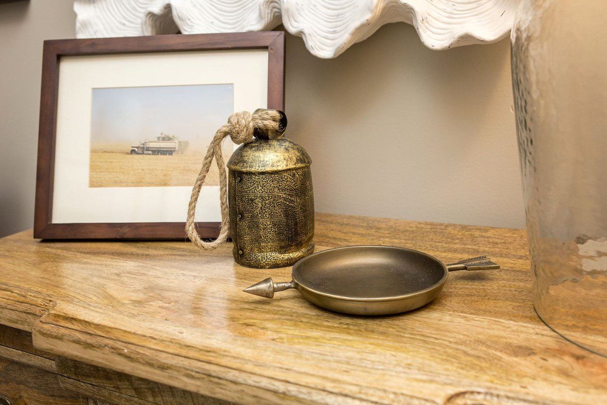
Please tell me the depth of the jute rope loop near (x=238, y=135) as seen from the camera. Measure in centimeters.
Maybe 74.3 centimeters.
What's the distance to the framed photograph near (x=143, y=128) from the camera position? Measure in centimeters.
Depth: 87.4 centimeters.
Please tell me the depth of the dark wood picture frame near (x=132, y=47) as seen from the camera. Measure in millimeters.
Looks like 875 millimeters.
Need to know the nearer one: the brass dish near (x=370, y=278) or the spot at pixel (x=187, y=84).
the brass dish near (x=370, y=278)
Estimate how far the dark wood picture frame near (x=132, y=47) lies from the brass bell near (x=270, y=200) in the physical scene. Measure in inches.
Roughly 12.6 inches.
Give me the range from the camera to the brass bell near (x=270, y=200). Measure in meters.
Maybe 0.730 meters.
